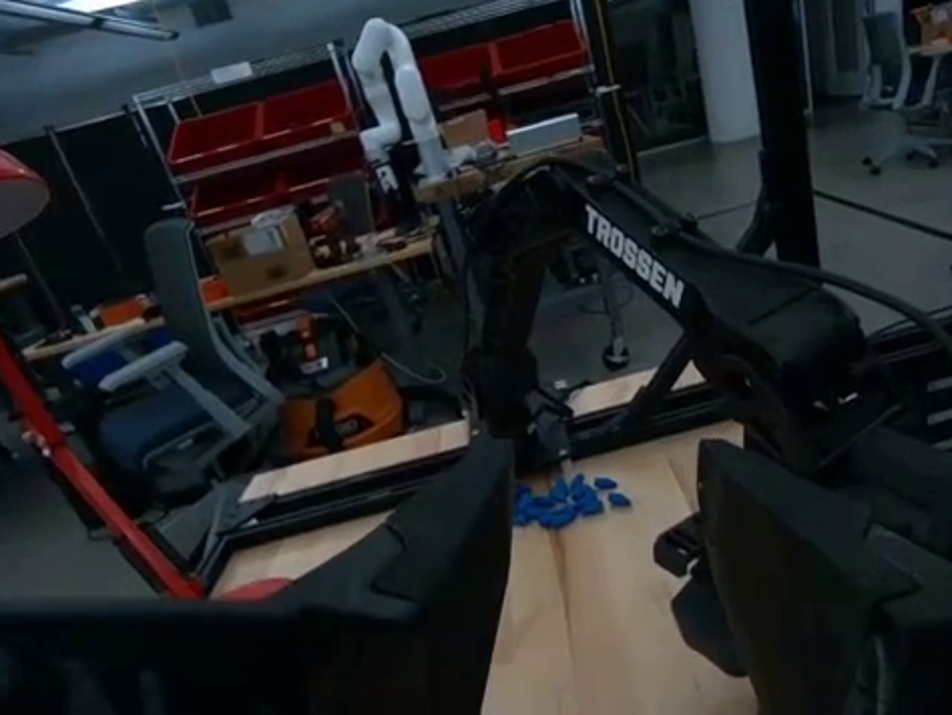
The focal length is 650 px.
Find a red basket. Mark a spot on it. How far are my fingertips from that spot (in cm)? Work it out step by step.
Where the fingertips would meet: at (621, 473), depth ≈ 11.0 cm
Red basket: at (215, 139), depth ≈ 402.6 cm
Forward = object depth − fingertip depth = 402.6 − 11.0 = 391.6 cm
Right of the fingertips ≈ -216.1 cm
Down from the fingertips ≈ -139.0 cm
Straight-line distance = √(forward² + right² + down²) = √(391.6² + (-216.1)² + (-139.0)²) = 468.4 cm
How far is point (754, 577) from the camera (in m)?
0.086
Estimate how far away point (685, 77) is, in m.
5.569
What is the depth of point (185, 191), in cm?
398.5
